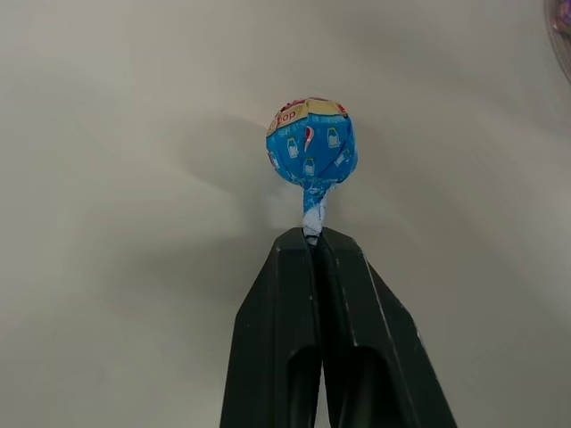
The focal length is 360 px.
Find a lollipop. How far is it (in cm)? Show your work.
Location: (310, 140)
Endpoints: (287, 179), (355, 148)
Span in pixels = sqrt((355 - 287)^2 + (179 - 148)^2) = 75 px
Physical span ≈ 2.0 cm
Distance = focal length * physical span / span in pixels = 360 * 2.0 / 75 = 9.6 cm
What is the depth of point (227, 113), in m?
0.110
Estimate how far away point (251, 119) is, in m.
0.111
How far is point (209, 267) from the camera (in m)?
0.099
